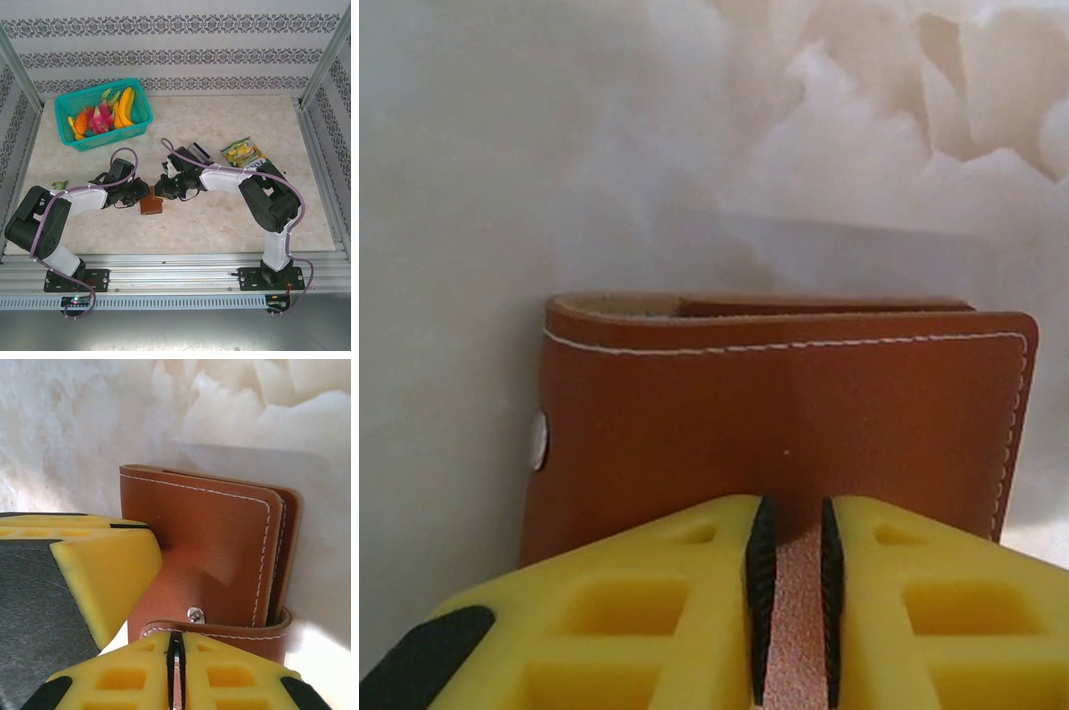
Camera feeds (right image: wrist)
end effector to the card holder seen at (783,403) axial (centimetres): 0.5
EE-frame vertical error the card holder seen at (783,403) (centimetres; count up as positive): 1.6
